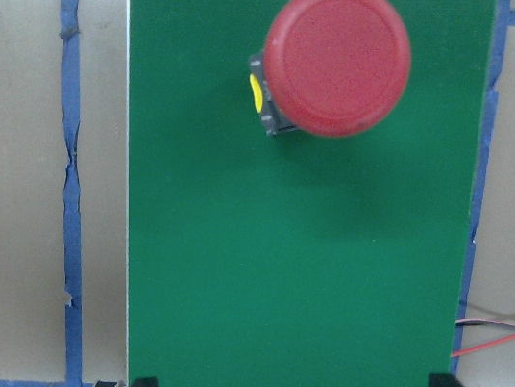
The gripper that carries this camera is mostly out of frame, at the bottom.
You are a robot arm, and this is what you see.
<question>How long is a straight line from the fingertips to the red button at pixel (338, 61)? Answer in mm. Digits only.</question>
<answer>110</answer>
